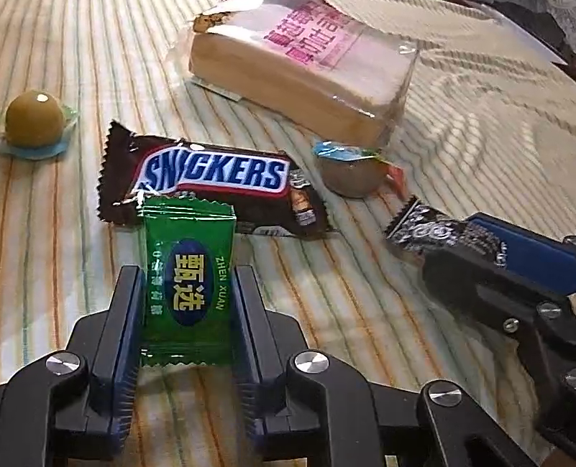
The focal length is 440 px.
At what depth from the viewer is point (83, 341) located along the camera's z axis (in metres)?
0.08

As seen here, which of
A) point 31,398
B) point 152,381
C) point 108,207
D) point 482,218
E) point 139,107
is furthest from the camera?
point 139,107

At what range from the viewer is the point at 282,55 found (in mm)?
193

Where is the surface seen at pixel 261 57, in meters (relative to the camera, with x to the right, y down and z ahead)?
(-0.010, -0.081, 0.194)

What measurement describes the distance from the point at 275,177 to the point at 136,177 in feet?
0.15

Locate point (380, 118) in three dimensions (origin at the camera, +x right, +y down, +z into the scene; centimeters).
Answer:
(4.2, -4.9, 18.8)

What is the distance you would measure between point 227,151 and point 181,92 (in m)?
0.07

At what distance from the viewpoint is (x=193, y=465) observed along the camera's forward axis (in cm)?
9.7

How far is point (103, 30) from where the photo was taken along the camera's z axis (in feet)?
0.77

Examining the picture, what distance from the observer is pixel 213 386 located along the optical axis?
11.3cm

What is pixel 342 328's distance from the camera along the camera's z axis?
0.454 feet

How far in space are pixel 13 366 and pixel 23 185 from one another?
71 mm

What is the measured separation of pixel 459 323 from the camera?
0.500ft

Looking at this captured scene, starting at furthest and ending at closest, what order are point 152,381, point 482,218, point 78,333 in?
point 482,218 → point 152,381 → point 78,333

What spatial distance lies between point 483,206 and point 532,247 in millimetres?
61

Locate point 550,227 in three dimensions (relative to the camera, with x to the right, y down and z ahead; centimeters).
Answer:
(14.5, 0.3, 21.2)

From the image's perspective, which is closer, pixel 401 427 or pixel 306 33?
pixel 401 427

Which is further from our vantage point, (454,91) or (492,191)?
(454,91)

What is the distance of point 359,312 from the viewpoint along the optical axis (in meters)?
0.14

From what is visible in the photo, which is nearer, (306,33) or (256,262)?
(256,262)

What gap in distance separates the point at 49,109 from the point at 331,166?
0.370 feet

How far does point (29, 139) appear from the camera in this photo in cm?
14.3

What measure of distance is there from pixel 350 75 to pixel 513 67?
11.58 inches
